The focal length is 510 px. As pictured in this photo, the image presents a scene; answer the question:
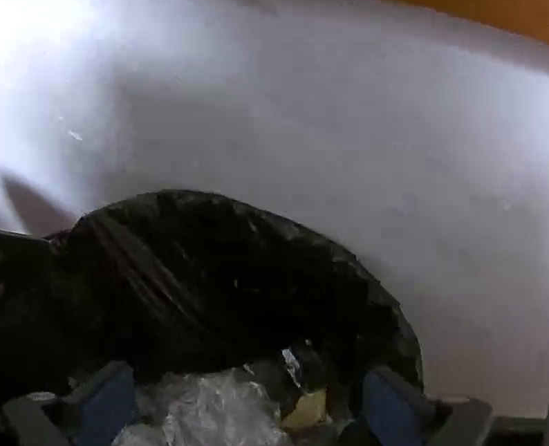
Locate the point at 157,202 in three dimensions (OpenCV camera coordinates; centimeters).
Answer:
(-8.4, -1.5, 36.6)

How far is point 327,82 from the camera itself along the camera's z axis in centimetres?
24.4

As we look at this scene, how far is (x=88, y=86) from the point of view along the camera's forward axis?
330 mm

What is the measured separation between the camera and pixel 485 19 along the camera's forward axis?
157 millimetres

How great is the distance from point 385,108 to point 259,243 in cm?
15.4

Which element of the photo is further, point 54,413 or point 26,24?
point 26,24

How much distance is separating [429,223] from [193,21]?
6.69 inches

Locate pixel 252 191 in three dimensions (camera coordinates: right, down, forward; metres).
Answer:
(-0.014, -0.021, 0.342)

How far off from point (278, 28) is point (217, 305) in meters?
0.23

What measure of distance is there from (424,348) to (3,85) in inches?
16.08

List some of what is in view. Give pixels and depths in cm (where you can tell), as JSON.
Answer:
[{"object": "black trash bag", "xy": [231, 278], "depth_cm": 38.7}, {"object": "white panel", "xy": [328, 139], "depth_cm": 27.4}, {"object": "yellowish scrap", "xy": [308, 409]}]

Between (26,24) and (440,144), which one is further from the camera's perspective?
(26,24)

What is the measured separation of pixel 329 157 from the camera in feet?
0.94

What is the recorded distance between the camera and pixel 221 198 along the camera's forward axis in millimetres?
360

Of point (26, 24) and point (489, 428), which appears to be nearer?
point (489, 428)

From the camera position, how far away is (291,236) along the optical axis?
13.69 inches

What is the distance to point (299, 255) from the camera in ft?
1.15

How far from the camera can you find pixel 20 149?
0.46 metres
